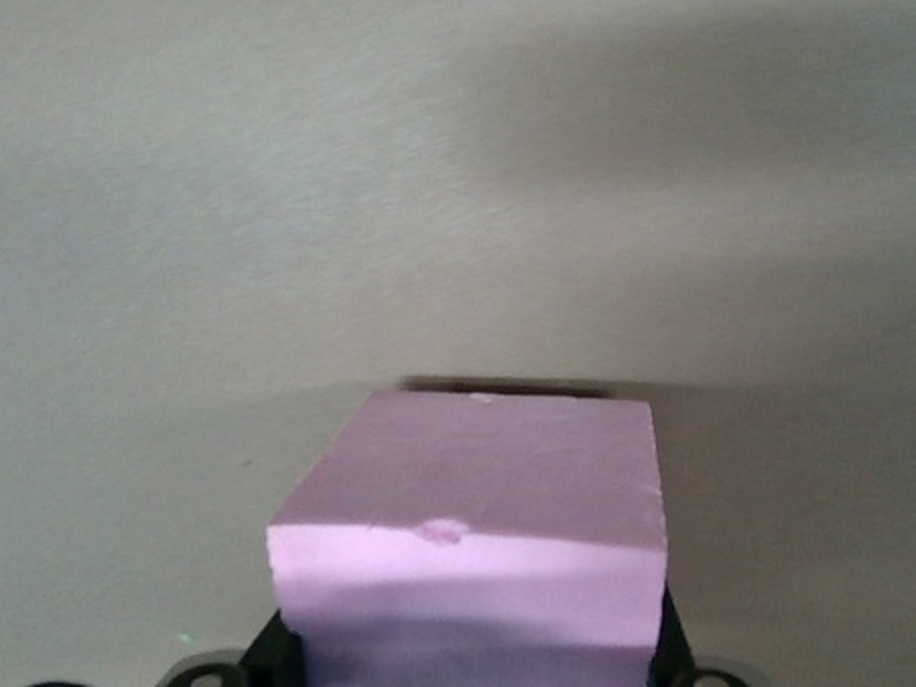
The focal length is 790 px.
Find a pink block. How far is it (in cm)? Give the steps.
Position in the image: (470, 547)
Endpoints: (279, 604), (659, 604)
Apparent size = 659 - 279 = 380 px
Real size ≈ 6.0 cm
Distance from the camera = focal length · real size / apparent size = 790 · 6.0 / 380 = 12.5 cm
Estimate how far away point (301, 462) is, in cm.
19.7
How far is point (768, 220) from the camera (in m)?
0.17
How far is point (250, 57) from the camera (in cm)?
17.4
